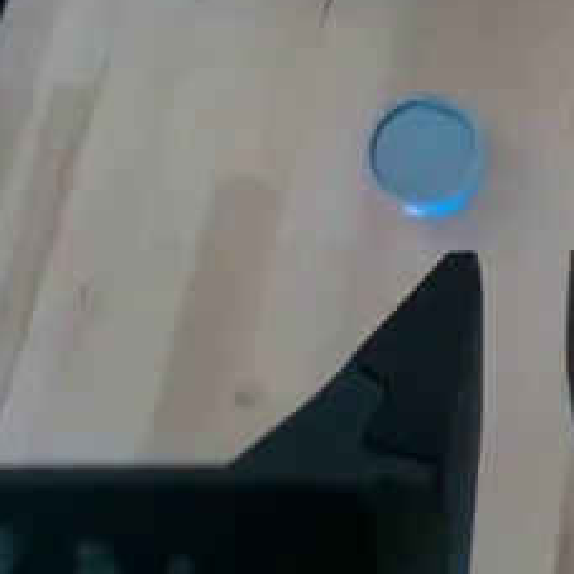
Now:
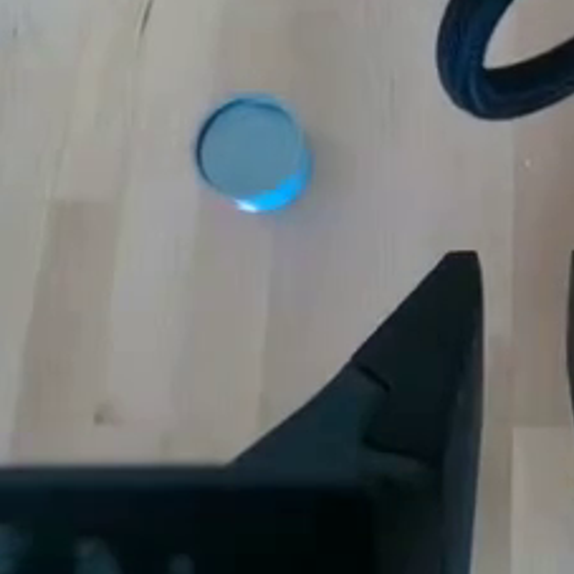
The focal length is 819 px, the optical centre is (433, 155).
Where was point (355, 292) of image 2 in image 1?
[513, 313]
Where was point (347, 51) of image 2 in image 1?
[531, 62]
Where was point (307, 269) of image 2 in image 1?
hidden
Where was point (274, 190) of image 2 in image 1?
[443, 197]
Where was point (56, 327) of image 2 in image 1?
[211, 302]
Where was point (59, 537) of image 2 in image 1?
on the gripper
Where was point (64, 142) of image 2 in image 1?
[237, 118]
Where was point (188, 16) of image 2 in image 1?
[372, 5]
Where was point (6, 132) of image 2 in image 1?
[182, 101]
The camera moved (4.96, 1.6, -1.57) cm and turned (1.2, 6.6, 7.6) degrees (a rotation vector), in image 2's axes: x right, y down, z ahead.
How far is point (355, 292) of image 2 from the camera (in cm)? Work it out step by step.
Same point in image 1: (513, 313)
Lens distortion: small
With the camera's turn undone = (513, 313) rotated by (-1.2, -6.6, -7.6) degrees = (440, 324)
Parallax in x = 440 - 355 = 85 px
Pixels from centre = 440 - 433 = 7 px
Depth = (focal length * move right - pixels from centre * move ahead) / parallax = (819 * 4.96 - 7 * (-1.57)) / 85 = (4062.24 - (-10.99)) / 85 = 4073.23 / 85 = 47.9 cm
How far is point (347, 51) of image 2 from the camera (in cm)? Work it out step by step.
Same point in image 1: (531, 62)
Lens distortion: small
With the camera's turn undone = (531, 62) rotated by (-1.2, -6.6, -7.6) degrees = (424, 74)
Parallax in x = 424 - 347 = 77 px
Pixels from centre = 424 - 433 = -9 px
Depth = (focal length * move right - pixels from centre * move ahead) / parallax = (819 * 4.96 - (-9) * (-1.57)) / 77 = (4062.24 - 14.13) / 77 = 4048.11 / 77 = 52.6 cm
